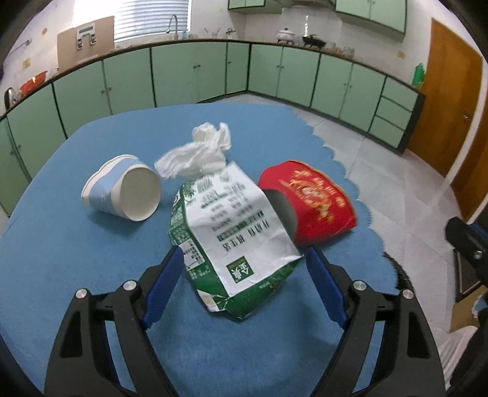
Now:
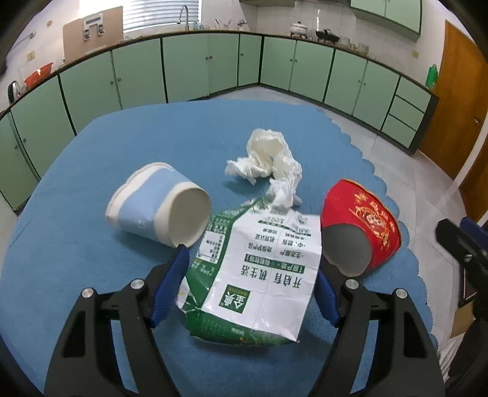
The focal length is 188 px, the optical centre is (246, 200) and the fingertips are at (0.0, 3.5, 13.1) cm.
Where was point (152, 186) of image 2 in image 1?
[115, 171]
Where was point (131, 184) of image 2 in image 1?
[102, 171]
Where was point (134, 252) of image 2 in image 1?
[100, 226]
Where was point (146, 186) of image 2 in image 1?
[112, 171]
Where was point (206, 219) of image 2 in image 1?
[157, 197]
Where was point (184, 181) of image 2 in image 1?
[137, 163]
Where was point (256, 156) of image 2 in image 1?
[199, 143]
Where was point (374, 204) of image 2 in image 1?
[319, 180]
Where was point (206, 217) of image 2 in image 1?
[157, 196]
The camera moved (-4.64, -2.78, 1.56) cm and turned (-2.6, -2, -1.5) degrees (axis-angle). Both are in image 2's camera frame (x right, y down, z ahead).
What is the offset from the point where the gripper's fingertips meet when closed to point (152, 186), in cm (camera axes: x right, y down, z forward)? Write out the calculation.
Same point in image 1: (115, 171)
Lens distortion: too large to triangulate
Estimated depth ≈ 13.6 cm
Right of the camera ≈ -7.5 cm
Down from the camera ≈ -1.1 cm
From the fingertips = (right, down, depth) - fingertips = (-7.5, -1.1, 13.6) - (0.0, 3.5, 13.1) = (-7.5, -4.6, 0.5) cm
If I closed now, would that point be between the fingertips? no
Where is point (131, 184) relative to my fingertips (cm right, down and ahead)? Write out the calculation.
Same point in image 1: (102, 171)
Lens distortion: too large to triangulate
Estimated depth ≈ 14.3 cm
Right of the camera ≈ -10.1 cm
Down from the camera ≈ -1.4 cm
From the fingertips = (right, down, depth) - fingertips = (-10.1, -1.4, 14.3) - (0.0, 3.5, 13.1) = (-10.1, -4.9, 1.2) cm
If I closed now, would that point be between the fingertips? no
